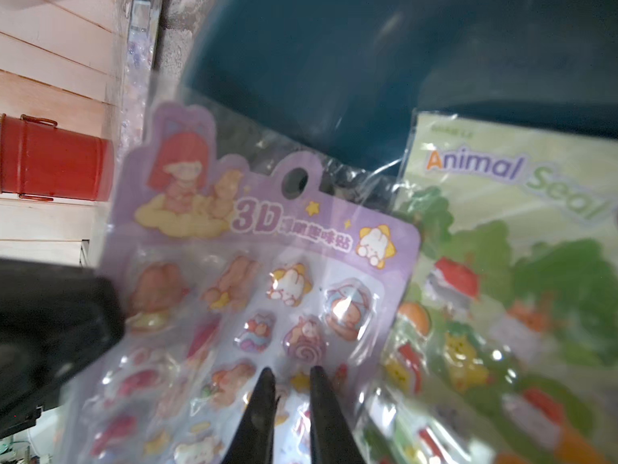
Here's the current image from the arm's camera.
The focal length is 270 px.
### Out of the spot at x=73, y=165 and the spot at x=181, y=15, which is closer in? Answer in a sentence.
Weighing the spot at x=73, y=165 against the spot at x=181, y=15 for camera distance, the nearer is the spot at x=181, y=15.

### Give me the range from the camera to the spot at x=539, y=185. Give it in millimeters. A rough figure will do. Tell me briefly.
The depth of the spot at x=539, y=185 is 60 millimetres.

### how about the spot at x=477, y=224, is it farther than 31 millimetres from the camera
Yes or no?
Yes.

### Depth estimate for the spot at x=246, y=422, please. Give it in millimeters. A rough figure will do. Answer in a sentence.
The camera is separated from the spot at x=246, y=422 by 68 millimetres.

